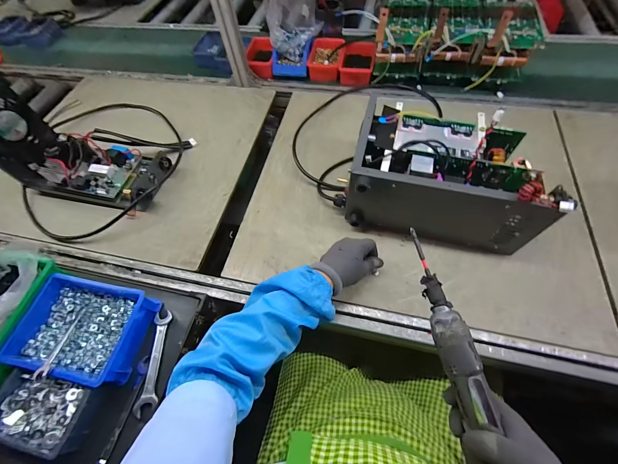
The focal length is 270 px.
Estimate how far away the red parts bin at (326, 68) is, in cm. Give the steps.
Endpoints: (326, 37), (326, 82)
Physical span ≈ 14.1 cm
Span in pixels = 82 - 37 = 45 px
Distance from the camera = focal length * physical span / span in pixels = 270 * 14.1 / 45 = 84.6 cm
